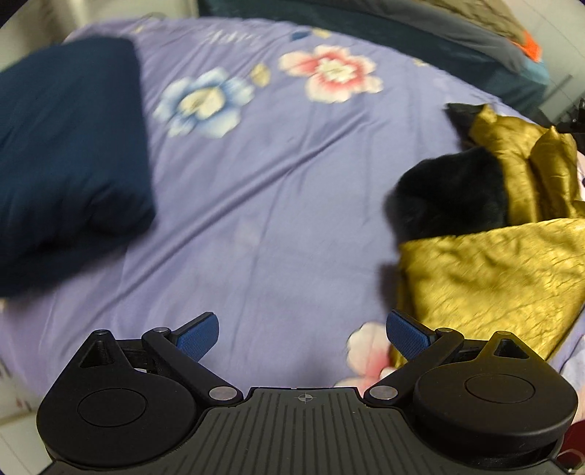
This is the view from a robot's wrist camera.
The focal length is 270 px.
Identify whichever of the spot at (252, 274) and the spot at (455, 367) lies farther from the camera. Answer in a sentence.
When the spot at (252, 274) and the spot at (455, 367) are compared by camera distance, the farther is the spot at (252, 274).

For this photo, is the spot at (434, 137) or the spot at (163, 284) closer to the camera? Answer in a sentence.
Depth-wise, of the spot at (434, 137) and the spot at (163, 284), the nearer is the spot at (163, 284).

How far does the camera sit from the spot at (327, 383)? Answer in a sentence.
The spot at (327, 383) sits 0.231 m from the camera.

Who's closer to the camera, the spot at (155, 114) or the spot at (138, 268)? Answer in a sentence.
Of the spot at (155, 114) and the spot at (138, 268), the shallower in depth is the spot at (138, 268).

